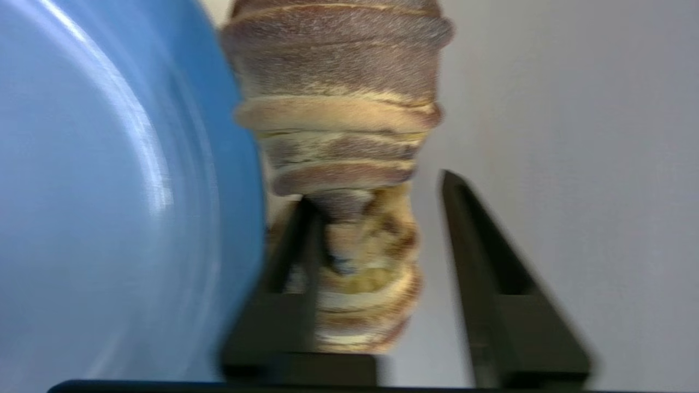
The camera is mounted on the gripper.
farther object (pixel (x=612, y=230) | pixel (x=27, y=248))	pixel (x=612, y=230)
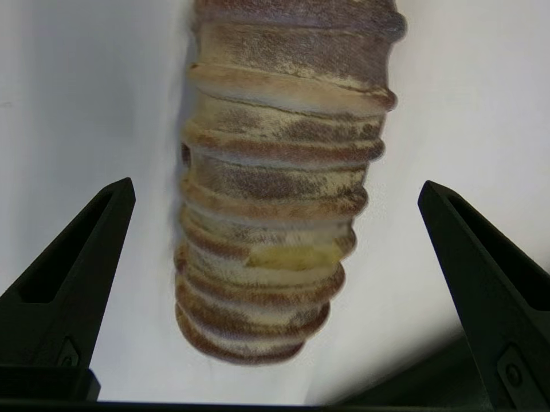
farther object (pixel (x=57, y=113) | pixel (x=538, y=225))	pixel (x=538, y=225)
